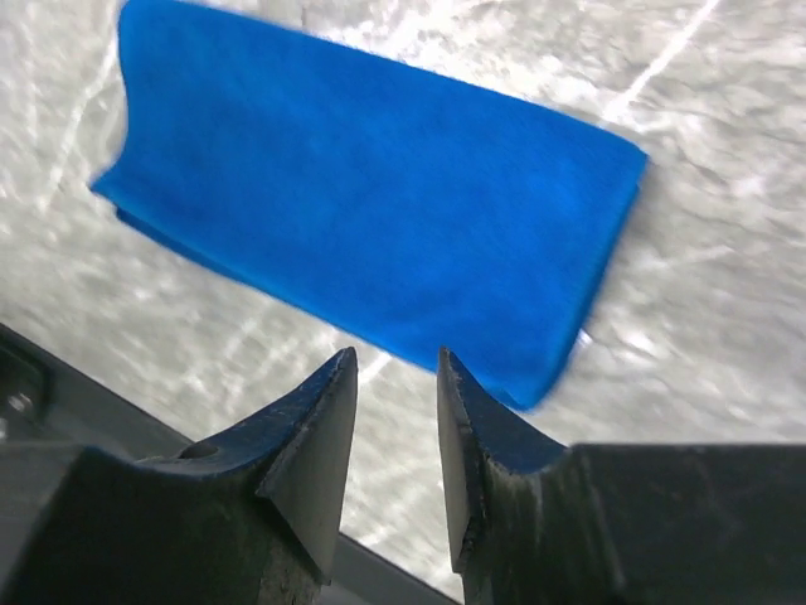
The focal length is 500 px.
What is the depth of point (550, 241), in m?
0.246
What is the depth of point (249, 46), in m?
0.285
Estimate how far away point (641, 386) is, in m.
0.256
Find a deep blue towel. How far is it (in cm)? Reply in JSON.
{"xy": [426, 211], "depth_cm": 26.9}
